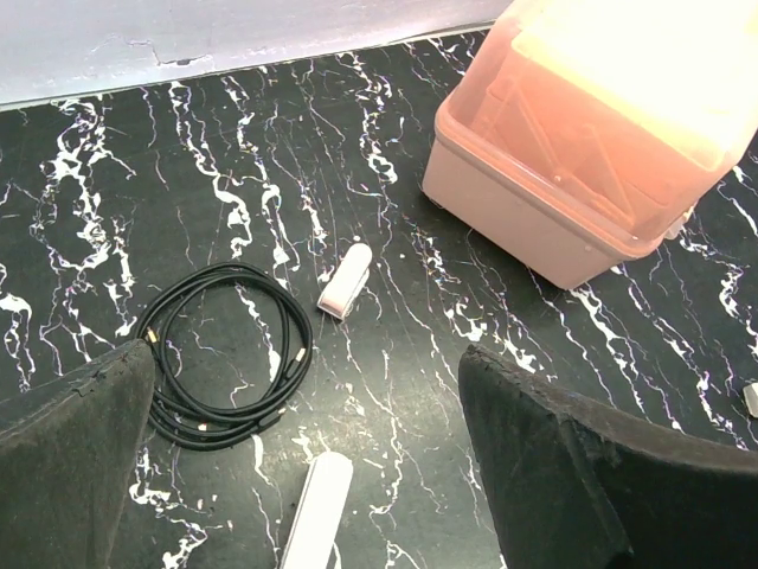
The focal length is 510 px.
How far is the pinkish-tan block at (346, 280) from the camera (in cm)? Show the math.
Physical size ~ 7.1 cm
Endpoints: (328, 315), (366, 245)
Apparent size = sqrt((366 - 328)**2 + (315 - 245)**2) = 80 px
Depth = focal length * physical size / apparent size = 510 * 7.1 / 80 = 45.3 cm
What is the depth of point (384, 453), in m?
0.43
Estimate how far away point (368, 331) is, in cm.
47.7
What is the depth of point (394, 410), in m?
0.45
